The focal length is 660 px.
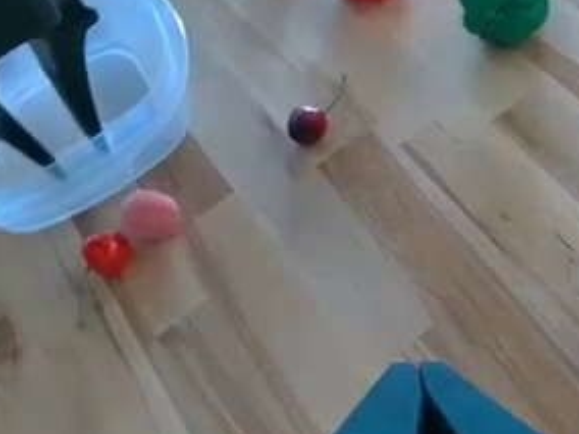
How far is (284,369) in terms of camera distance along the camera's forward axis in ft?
1.07

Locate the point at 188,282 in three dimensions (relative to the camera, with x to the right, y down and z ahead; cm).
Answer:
(-5.5, 3.7, 37.1)

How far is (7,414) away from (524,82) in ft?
1.11

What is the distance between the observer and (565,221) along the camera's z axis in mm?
325

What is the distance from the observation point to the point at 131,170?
1.269 ft

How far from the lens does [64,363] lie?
1.203 feet

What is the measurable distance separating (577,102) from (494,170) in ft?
0.20

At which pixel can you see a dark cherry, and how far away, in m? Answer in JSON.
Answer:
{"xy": [306, 123], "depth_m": 0.391}

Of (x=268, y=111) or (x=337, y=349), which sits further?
(x=268, y=111)

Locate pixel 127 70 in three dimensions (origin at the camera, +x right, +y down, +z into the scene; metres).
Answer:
(-0.094, -0.085, 0.412)

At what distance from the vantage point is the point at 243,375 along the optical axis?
33.2cm

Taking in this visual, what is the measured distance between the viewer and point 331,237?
0.36m

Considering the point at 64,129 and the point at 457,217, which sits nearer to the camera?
the point at 457,217

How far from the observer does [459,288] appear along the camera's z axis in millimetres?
323

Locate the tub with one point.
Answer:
[56,113]

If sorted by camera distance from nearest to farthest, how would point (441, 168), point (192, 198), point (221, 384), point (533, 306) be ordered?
point (533, 306) → point (221, 384) → point (441, 168) → point (192, 198)

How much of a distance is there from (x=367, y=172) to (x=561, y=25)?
5.81 inches

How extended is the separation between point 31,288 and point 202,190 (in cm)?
11.5

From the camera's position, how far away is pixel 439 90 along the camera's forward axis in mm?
390
